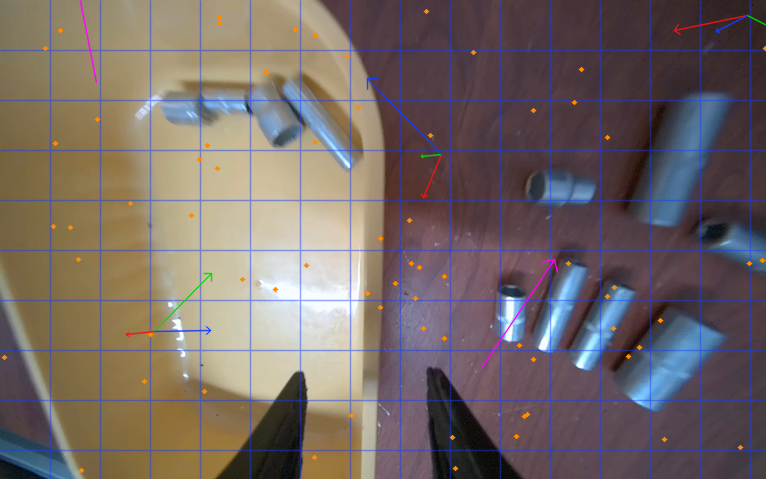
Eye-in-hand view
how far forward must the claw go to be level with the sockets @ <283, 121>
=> Approx. 0.071 m
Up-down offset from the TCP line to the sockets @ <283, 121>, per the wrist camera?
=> 0.076 m up
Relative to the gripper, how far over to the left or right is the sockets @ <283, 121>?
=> 0.043 m to the left
